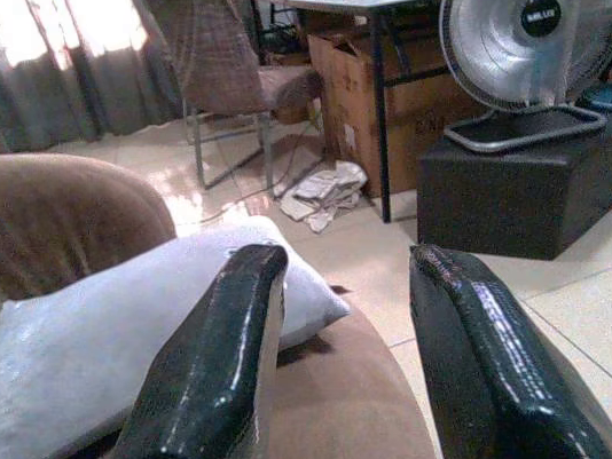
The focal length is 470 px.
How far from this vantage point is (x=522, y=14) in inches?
42.41

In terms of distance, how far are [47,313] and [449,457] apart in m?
0.575

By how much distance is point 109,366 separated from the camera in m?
0.495

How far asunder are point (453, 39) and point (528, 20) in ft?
0.561

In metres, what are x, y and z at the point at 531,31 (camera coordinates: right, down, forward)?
(0.530, -0.467, 1.085)

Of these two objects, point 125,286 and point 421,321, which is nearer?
point 421,321

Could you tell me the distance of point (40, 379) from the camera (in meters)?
0.487

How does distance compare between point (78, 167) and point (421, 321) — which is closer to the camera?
point (421, 321)

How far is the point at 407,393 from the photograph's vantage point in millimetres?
583

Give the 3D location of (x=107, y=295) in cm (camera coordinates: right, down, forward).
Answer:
(-22.8, 7.6, 54.2)

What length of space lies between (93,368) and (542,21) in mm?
1148

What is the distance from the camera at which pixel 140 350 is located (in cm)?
50.3

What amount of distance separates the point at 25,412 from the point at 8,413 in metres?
0.016

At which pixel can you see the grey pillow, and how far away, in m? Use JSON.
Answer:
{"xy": [112, 341], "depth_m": 0.504}

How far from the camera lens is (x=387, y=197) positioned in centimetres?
146.1

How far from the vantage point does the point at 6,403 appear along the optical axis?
478 millimetres

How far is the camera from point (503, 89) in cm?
114.5

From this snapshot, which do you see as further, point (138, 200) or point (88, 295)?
point (138, 200)
